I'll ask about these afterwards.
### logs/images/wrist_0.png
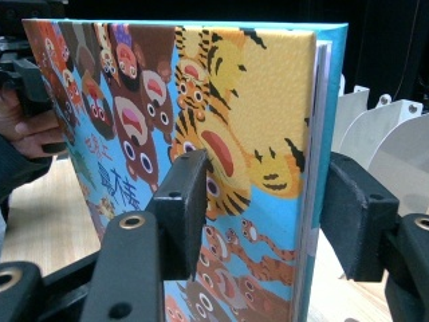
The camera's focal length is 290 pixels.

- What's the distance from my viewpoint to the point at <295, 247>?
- around 8.4 cm
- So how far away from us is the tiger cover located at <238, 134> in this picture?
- around 8.4 cm
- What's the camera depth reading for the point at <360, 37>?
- around 138.2 cm
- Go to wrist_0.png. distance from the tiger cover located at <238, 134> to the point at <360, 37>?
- around 159.8 cm
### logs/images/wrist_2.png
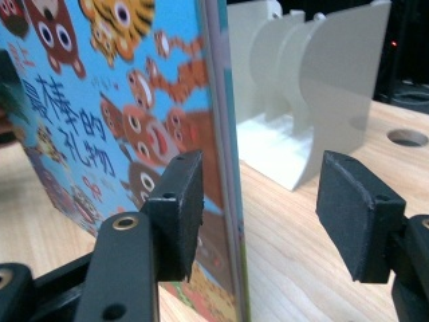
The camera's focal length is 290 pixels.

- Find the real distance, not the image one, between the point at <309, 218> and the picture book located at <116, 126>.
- around 20.2 cm
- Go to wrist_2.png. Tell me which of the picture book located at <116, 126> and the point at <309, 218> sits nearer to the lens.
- the picture book located at <116, 126>
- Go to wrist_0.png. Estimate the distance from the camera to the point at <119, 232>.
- around 6.6 cm
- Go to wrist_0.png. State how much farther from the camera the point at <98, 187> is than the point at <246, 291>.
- around 13.1 cm
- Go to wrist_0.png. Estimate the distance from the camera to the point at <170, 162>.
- around 13.1 cm
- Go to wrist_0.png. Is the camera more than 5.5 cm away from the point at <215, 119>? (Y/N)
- Y
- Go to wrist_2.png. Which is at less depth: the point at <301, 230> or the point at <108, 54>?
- the point at <108, 54>
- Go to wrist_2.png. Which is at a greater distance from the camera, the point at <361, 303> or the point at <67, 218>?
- the point at <67, 218>
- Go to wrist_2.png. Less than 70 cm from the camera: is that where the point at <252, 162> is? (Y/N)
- Y
